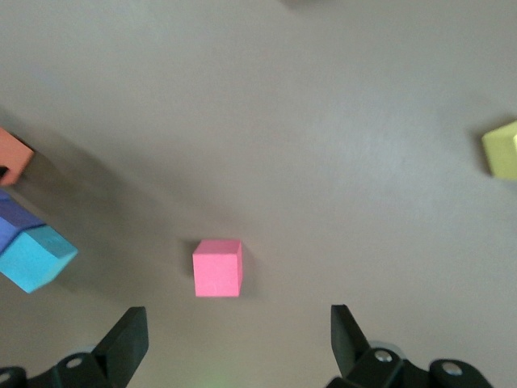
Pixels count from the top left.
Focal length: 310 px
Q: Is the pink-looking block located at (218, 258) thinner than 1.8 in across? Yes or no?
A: No
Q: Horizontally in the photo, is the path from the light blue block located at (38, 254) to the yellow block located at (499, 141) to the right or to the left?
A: right
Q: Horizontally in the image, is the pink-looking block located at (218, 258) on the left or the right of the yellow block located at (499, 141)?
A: left
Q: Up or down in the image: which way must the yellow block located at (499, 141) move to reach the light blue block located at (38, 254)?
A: down
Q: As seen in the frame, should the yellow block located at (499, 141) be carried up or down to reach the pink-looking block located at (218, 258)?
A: down
